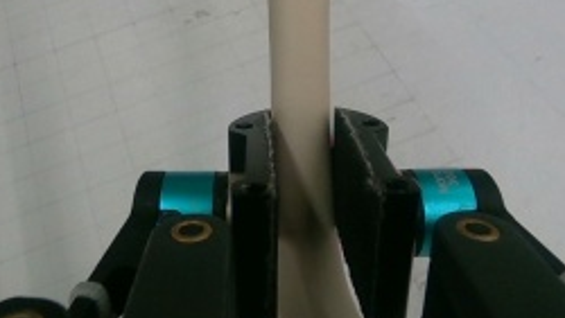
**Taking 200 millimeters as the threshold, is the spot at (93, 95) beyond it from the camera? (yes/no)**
yes

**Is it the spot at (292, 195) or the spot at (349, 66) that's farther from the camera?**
the spot at (349, 66)

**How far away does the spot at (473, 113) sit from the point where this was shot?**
244 millimeters

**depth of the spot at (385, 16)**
278 millimeters

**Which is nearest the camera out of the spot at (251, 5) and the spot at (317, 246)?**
the spot at (317, 246)

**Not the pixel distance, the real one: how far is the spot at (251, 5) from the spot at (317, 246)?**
213 millimeters

